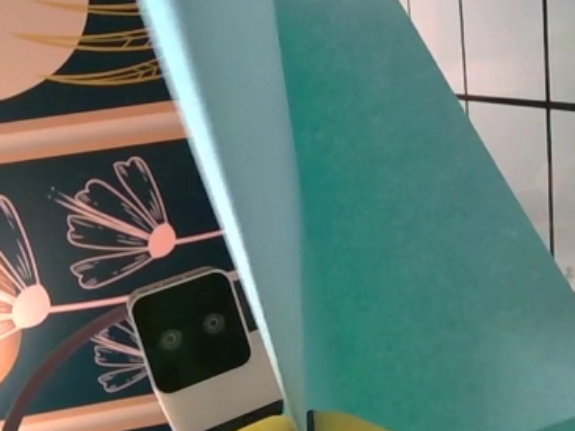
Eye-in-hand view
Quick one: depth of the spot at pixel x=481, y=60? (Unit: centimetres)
Around 37.4cm.
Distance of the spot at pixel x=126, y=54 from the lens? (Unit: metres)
Around 0.671m.
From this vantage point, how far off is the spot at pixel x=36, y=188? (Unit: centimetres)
Around 68.6cm.
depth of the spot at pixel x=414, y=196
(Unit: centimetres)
Around 11.3cm.
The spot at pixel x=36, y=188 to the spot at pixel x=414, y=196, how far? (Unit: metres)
Around 0.647m.
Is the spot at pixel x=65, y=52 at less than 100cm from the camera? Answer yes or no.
Yes.
